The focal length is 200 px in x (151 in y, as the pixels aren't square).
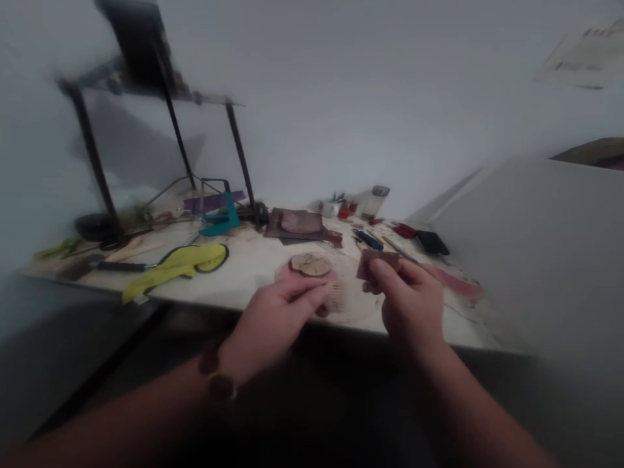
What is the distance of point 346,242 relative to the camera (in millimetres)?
750

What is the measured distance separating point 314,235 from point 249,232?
0.765ft

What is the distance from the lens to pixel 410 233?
0.842m

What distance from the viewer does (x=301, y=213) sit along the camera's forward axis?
2.911ft

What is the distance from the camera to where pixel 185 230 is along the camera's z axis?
0.669 metres

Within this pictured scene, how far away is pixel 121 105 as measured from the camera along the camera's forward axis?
2.083 ft

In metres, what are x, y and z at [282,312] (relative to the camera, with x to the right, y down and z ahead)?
(-0.032, 0.111, 0.217)

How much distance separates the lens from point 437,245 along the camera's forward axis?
2.554ft

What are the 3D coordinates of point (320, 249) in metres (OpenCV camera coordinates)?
(0.026, 0.068, 0.685)

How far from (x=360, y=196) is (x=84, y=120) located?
88.1 cm

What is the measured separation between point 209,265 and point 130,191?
47.0 centimetres

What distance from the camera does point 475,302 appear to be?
581 mm

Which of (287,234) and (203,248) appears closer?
(203,248)

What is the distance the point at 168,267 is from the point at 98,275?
15.2cm

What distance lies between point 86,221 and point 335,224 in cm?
78.3

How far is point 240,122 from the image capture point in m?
1.169

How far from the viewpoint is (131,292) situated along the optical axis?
44.0 centimetres

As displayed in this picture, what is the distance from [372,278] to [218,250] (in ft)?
1.500

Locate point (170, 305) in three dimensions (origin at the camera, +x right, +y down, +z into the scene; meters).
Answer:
(-0.685, 0.453, 0.956)
